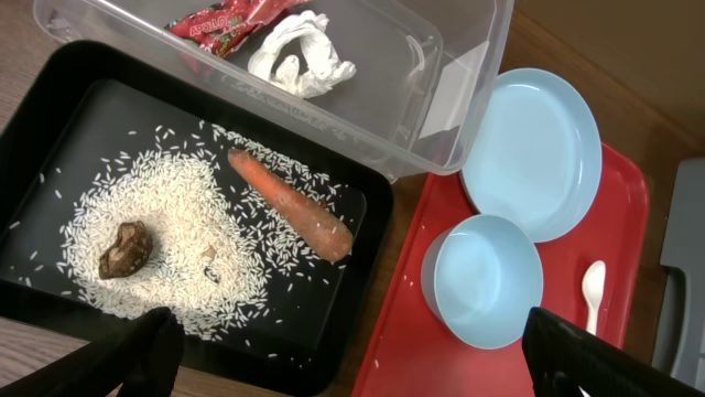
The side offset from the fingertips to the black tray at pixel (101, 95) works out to 19.8cm left.
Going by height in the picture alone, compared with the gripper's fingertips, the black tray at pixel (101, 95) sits higher.
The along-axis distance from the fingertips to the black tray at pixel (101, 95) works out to 21.6cm.
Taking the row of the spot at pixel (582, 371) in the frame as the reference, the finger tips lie above it.
